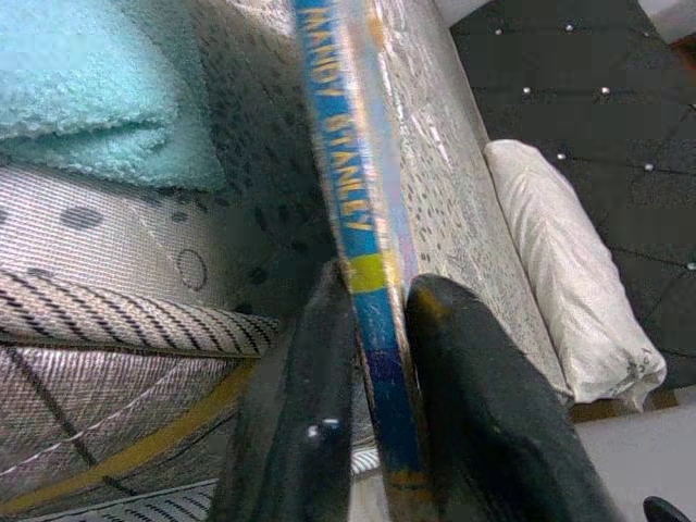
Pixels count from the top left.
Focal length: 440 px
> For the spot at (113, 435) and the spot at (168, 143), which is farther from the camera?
The spot at (168, 143) is further away.
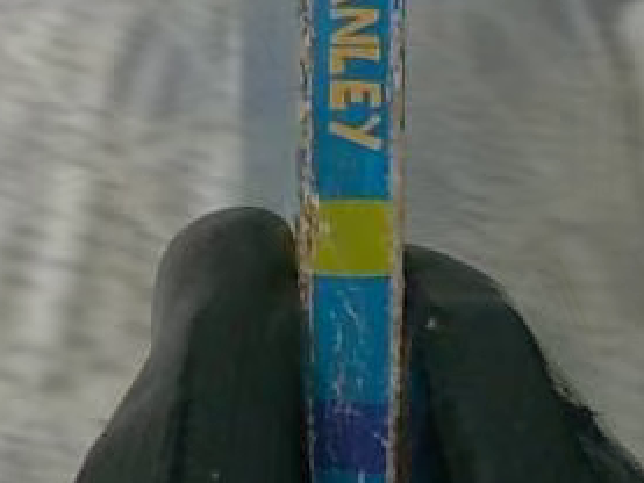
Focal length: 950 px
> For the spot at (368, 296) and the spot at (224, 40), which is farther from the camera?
The spot at (224, 40) is further away.
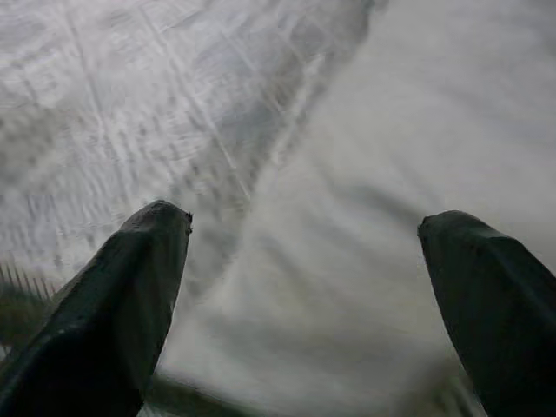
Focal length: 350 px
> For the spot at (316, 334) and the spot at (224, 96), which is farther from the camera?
The spot at (224, 96) is further away.
